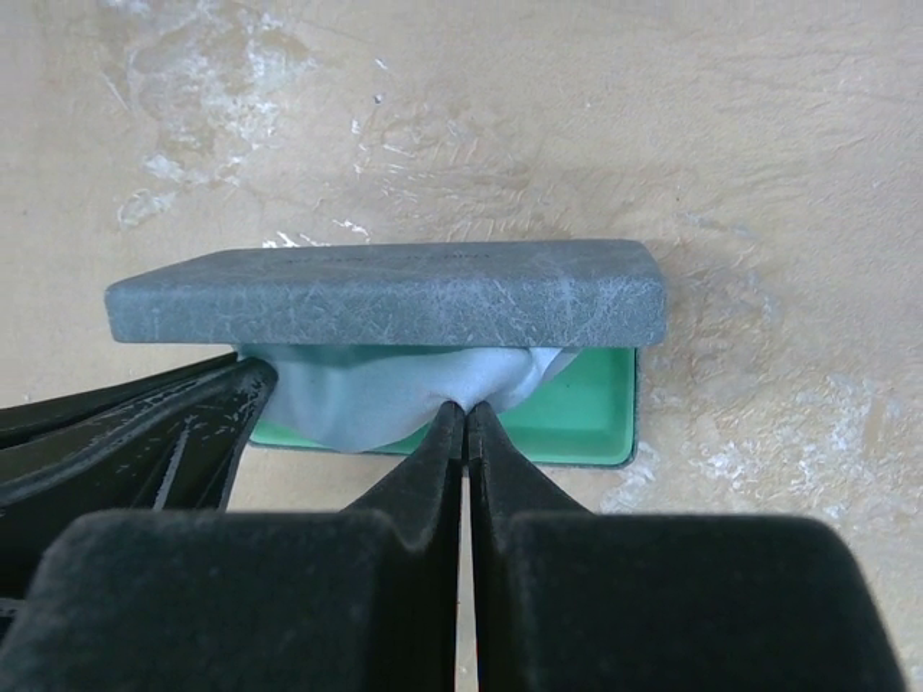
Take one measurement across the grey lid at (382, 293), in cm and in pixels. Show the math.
Real size ≈ 15.3 cm
Edges: (107, 293), (664, 293)
Size in the image = 664 - 107 = 557 px
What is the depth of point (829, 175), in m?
0.19
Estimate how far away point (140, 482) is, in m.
0.15
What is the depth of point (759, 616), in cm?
3.1
